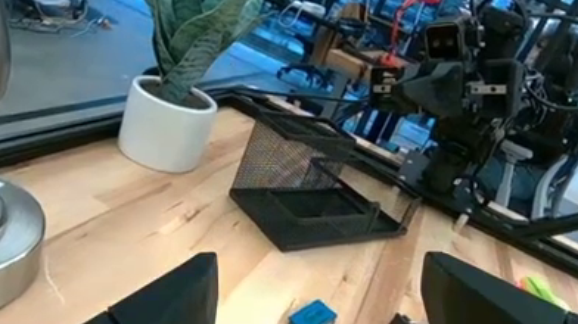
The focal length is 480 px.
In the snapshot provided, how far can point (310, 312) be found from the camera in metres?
0.379

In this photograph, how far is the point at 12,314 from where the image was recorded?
27.8 cm

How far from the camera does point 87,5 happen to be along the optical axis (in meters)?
4.755

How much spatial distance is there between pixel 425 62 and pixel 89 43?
12.819ft

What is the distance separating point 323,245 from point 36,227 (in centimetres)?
28.0

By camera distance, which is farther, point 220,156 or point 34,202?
point 220,156

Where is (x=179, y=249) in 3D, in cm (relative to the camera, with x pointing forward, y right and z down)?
(40.1, -9.4, 7.5)

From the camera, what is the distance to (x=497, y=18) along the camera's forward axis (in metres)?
0.595

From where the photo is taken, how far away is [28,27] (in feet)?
12.151

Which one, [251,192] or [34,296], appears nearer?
[34,296]

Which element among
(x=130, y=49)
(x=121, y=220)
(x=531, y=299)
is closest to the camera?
(x=531, y=299)

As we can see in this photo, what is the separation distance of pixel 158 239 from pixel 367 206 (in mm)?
234

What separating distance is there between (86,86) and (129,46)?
135.7 cm

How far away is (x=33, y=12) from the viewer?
3.914 m

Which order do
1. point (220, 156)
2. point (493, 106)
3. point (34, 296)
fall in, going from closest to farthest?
point (34, 296), point (493, 106), point (220, 156)

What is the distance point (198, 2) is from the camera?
48.8 cm

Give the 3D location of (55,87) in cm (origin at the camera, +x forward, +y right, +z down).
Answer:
(289.7, -142.2, -44.9)

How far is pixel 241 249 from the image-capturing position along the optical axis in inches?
17.21

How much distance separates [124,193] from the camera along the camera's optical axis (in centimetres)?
44.7

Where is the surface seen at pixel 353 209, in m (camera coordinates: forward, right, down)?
(0.536, 0.071, 0.054)

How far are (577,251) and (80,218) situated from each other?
0.739 m

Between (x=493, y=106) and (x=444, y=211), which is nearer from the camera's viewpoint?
(x=493, y=106)

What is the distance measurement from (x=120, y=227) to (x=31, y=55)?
3.336 metres
